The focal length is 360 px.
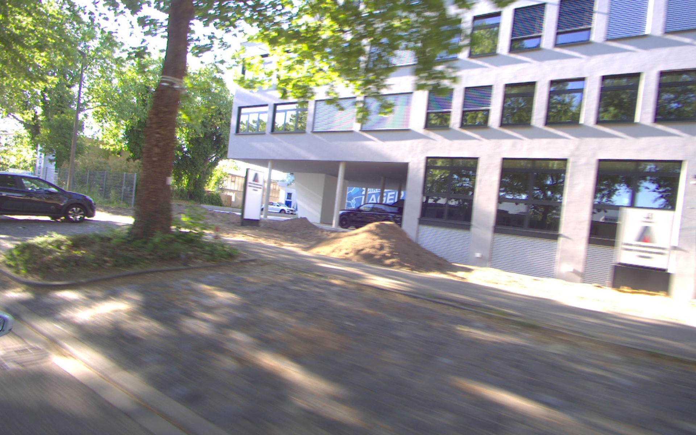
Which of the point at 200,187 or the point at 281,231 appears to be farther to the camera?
the point at 200,187

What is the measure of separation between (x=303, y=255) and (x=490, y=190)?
1031 cm

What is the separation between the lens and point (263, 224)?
65.1 feet

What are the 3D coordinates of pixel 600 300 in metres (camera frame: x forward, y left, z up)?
(8.24, -5.79, -1.62)

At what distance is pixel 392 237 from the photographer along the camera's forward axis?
11.1 metres

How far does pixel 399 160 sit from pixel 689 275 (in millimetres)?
12336

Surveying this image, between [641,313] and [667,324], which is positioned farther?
[641,313]

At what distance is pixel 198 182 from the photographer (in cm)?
5549

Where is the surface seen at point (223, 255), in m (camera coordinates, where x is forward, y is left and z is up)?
(7.75, 2.73, -0.58)

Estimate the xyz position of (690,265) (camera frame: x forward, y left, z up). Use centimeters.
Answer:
(1276, -1218, -133)

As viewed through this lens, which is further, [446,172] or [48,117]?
[48,117]

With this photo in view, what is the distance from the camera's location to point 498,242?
16149 millimetres

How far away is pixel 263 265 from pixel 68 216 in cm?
888

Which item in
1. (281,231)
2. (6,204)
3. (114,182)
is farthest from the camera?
(114,182)

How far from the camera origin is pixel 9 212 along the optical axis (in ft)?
35.9

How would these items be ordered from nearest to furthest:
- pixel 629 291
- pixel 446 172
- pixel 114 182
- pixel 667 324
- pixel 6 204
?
pixel 667 324 < pixel 629 291 < pixel 6 204 < pixel 446 172 < pixel 114 182

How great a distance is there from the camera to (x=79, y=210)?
12.5 m

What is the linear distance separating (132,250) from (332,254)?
530cm

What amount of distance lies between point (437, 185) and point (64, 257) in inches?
739

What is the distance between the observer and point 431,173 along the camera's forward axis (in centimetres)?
2044

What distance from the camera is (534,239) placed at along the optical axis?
50.6ft

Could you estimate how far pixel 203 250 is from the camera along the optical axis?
300 inches

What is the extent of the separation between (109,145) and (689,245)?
5168 centimetres
